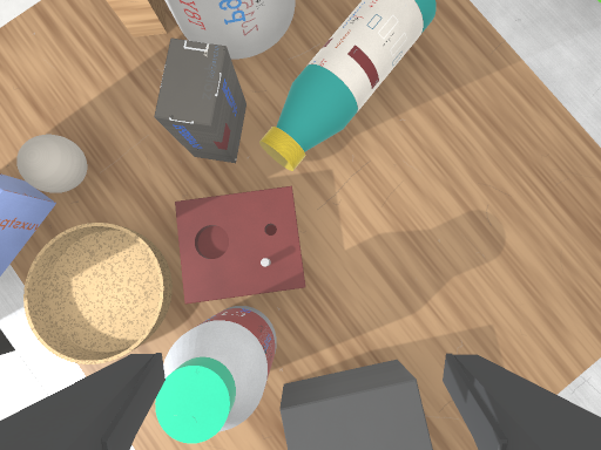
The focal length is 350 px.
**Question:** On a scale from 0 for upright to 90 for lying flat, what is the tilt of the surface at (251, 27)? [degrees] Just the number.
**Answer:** 1

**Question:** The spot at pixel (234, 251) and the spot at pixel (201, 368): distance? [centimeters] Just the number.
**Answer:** 10

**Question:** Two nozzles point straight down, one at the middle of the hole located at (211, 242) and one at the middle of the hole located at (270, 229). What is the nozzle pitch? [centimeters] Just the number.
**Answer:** 4

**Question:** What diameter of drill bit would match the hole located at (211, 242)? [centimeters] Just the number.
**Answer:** 2

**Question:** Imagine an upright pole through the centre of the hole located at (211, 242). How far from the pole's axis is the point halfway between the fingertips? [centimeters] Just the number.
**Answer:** 7

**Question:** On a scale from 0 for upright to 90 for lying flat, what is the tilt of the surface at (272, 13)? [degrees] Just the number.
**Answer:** 1

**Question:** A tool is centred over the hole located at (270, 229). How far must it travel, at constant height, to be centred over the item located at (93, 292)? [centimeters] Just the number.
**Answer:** 12

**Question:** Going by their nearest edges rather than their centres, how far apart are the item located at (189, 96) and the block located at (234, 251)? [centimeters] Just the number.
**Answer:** 3

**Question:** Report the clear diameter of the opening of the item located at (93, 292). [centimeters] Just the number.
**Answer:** 9

